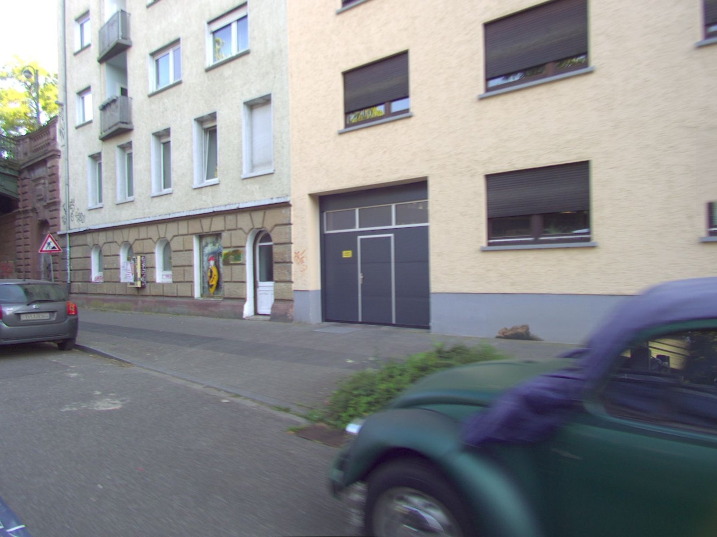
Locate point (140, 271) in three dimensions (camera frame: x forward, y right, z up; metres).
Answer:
(14.41, -7.19, -0.11)

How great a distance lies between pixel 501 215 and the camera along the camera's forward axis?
27.1ft

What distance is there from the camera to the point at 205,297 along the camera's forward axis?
1325 centimetres

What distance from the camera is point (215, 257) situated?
13029 millimetres

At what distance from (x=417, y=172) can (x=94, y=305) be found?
13.6 meters

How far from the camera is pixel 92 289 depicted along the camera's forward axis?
54.4ft

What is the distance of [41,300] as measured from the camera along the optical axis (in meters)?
8.18

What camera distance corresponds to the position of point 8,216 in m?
21.6

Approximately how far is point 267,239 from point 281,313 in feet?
7.22

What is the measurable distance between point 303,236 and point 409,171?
3.08 metres

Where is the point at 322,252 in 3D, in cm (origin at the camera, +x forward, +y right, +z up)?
(1098, -89, 38)

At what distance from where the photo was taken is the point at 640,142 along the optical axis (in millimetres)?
7067

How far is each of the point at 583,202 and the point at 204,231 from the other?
9.73m

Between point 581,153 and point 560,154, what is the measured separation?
1.04 ft

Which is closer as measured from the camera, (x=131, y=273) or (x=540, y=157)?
(x=540, y=157)

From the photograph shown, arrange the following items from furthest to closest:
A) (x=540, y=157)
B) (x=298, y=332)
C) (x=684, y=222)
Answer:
(x=298, y=332)
(x=540, y=157)
(x=684, y=222)

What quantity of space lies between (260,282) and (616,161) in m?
8.61

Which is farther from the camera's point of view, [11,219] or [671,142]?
[11,219]

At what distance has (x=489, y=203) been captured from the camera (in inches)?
331

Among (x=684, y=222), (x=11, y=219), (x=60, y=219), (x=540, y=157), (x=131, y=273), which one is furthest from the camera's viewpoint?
(x=11, y=219)

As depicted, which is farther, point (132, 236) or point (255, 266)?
point (132, 236)

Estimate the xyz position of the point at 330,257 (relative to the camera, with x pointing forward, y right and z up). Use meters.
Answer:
(10.96, -0.70, 0.26)

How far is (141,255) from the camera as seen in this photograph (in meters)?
14.7
